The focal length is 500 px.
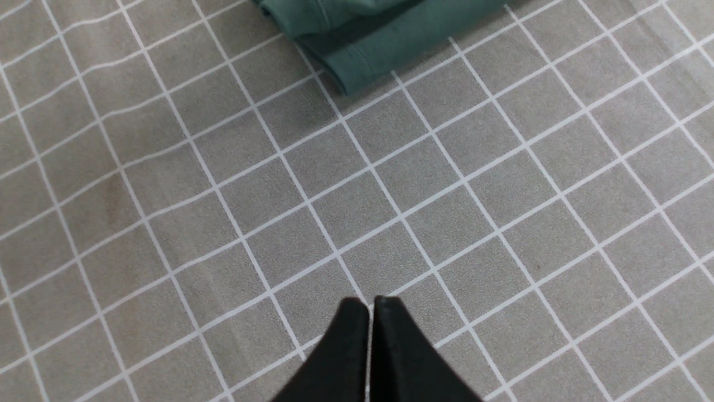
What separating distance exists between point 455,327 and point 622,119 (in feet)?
0.587

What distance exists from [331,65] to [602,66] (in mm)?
186

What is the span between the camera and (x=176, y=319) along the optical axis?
0.306 m

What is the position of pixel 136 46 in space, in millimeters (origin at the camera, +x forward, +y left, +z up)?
(359, 158, 114)

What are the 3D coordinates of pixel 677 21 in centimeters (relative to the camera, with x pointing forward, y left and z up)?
(35.5, -22.4, 13.1)

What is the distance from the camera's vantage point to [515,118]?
338mm

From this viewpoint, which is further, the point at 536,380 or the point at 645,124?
the point at 645,124

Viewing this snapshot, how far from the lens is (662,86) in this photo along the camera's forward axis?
34.2 cm

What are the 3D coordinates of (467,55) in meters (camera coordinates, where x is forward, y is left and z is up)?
(0.352, -0.076, 0.106)

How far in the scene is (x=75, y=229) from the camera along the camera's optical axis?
0.323 m

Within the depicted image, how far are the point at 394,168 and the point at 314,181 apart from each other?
5.3cm

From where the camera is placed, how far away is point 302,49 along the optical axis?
1.139ft

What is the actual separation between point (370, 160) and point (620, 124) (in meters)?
0.168

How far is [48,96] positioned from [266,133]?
0.508 feet

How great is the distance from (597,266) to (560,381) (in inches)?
2.91

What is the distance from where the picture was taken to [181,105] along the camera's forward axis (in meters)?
0.346

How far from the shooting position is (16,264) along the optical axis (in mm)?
318

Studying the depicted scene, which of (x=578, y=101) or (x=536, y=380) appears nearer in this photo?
(x=536, y=380)

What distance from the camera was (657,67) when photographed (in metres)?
0.346

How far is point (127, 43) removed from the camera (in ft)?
1.181

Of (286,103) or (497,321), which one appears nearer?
(497,321)
